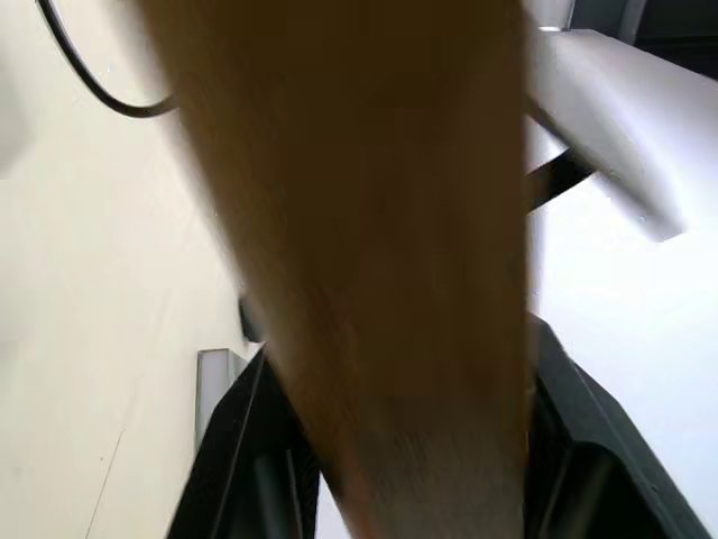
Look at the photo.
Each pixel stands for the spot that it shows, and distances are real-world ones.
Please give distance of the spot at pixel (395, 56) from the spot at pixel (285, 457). 5.6 centimeters
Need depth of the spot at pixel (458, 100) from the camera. 5.7 centimeters
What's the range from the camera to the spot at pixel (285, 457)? 6.3 centimeters
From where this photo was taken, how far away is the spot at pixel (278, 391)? 6.6 centimeters
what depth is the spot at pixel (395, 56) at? 5.3 centimeters
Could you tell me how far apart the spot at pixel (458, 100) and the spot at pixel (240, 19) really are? 2.8 centimeters
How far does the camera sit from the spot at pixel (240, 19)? 4.8 centimeters
